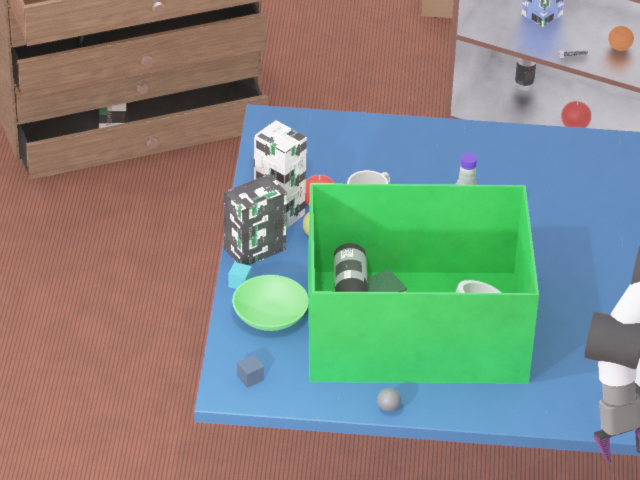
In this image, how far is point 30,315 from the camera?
5369 millimetres

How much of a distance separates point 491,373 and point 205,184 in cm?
164.0

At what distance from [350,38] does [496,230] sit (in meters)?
1.870

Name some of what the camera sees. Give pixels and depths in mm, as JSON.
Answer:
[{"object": "bowl", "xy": [270, 302], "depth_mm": 4410}, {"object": "cube", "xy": [238, 275], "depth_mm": 4419}]

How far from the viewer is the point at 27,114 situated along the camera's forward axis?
5.681 meters

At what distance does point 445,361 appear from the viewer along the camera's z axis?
4.229m

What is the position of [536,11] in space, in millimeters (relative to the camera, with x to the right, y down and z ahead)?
(536, -565, 5788)

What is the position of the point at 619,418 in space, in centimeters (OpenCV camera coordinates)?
(50.3, 30.0, 392.8)

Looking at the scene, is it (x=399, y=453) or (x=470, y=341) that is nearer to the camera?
(x=470, y=341)

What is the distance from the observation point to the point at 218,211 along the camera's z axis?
5658 millimetres

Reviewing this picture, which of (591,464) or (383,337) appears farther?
(591,464)

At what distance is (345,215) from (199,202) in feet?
4.398

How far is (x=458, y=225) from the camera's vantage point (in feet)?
14.456

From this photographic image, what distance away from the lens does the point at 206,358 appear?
14.103ft

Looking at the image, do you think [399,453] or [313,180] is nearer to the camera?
[313,180]

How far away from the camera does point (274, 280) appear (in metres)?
4.417

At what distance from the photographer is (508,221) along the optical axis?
440.1 centimetres

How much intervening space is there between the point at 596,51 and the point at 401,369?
5.661 feet
